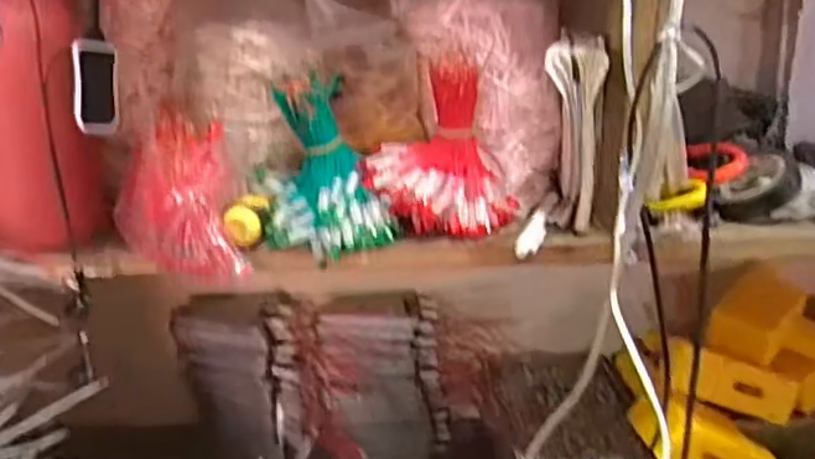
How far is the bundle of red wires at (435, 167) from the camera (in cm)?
51.1
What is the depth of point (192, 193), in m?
0.46
